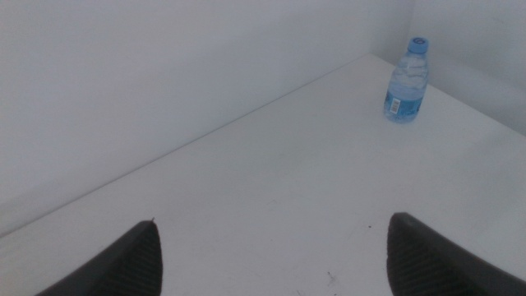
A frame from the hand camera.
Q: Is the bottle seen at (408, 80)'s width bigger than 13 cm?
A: No
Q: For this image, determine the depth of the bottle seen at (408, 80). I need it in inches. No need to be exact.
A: 25 in
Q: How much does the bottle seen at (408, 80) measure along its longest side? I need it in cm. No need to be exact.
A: 16 cm
